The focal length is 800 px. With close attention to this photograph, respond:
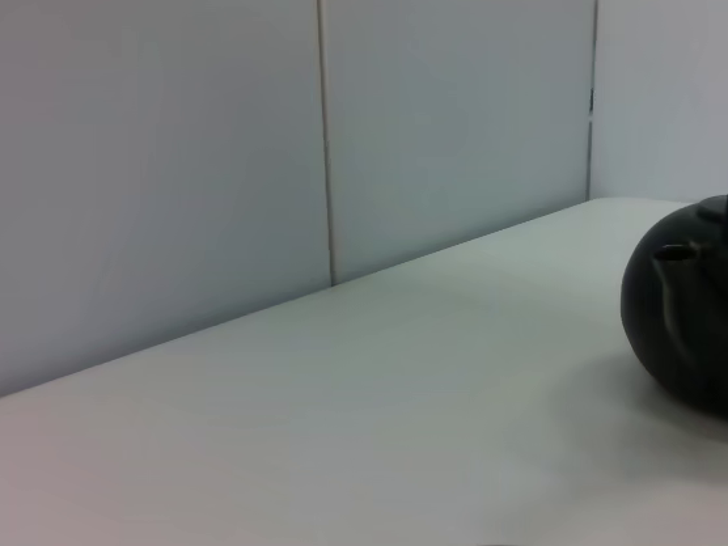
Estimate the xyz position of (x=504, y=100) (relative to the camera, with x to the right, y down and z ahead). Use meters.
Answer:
(0.123, -0.152, 0.702)

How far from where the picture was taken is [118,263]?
44.9cm

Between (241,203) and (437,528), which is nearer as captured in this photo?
(437,528)

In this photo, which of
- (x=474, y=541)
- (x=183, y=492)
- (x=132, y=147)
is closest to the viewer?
(x=474, y=541)

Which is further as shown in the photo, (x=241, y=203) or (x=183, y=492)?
(x=241, y=203)

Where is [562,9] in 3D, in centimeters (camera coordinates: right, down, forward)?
(18.5, -24.6, 75.0)

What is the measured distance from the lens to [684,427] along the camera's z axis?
0.343 m

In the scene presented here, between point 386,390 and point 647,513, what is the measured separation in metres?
0.145

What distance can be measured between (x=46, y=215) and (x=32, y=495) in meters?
0.157

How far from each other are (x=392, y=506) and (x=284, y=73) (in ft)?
1.026

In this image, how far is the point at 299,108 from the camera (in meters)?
0.527

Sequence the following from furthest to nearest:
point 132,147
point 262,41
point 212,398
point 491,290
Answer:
point 491,290 > point 262,41 > point 132,147 > point 212,398

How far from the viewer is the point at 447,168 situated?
0.655 metres

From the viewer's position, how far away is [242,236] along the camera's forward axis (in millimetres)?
510

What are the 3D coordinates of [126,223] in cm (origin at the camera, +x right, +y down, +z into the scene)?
(-13.3, -2.8, 44.8)

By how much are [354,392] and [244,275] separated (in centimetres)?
15.4

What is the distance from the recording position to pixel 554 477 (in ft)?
1.014

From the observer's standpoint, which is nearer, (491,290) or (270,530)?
(270,530)

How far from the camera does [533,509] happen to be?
288mm

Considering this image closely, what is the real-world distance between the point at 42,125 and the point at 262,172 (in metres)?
0.145

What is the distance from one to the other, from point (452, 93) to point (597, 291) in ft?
0.693

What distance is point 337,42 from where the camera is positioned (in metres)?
0.542

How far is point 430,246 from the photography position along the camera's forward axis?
0.656 m
